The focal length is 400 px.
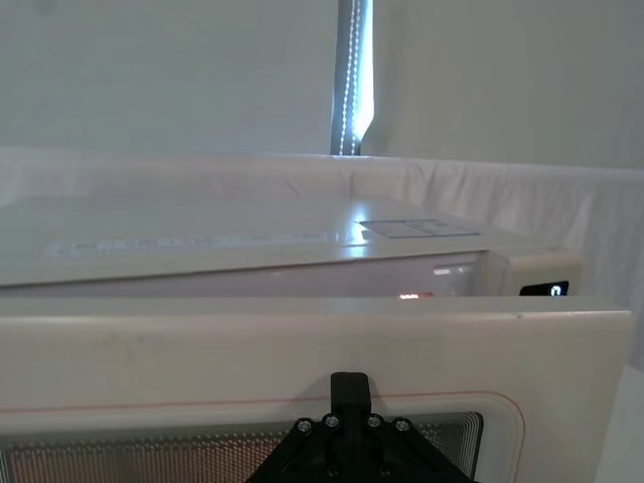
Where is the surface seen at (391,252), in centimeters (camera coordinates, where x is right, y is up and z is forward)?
(4.3, -0.7, 26.0)

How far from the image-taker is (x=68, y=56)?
626mm

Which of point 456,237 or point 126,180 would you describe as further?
point 126,180

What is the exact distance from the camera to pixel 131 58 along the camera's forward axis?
2.150 feet

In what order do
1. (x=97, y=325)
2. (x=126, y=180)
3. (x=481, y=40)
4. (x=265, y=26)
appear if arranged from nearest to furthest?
(x=97, y=325) < (x=126, y=180) < (x=265, y=26) < (x=481, y=40)

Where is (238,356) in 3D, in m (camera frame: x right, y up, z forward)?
(-0.036, -0.048, 0.166)

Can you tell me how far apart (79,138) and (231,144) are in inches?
9.78

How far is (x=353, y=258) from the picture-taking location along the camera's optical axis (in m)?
0.240

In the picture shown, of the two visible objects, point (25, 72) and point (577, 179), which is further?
point (577, 179)

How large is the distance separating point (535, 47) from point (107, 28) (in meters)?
0.842

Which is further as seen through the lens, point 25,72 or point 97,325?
point 25,72

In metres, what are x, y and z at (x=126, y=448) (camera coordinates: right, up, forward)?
(-0.085, -0.089, 0.169)

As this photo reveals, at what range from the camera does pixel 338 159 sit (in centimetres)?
56.3

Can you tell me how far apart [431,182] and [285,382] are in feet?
1.678

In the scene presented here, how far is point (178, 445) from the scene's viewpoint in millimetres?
172

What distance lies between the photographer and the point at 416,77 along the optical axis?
0.822 m

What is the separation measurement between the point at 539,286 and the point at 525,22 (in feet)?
2.575

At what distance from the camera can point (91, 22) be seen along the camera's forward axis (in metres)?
0.624

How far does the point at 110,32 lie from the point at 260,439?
0.702m

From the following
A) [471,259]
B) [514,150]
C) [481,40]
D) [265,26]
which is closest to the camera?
[471,259]

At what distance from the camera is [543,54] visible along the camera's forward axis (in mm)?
868

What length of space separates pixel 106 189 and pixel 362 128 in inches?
20.26

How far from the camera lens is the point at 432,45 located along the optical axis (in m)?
0.810
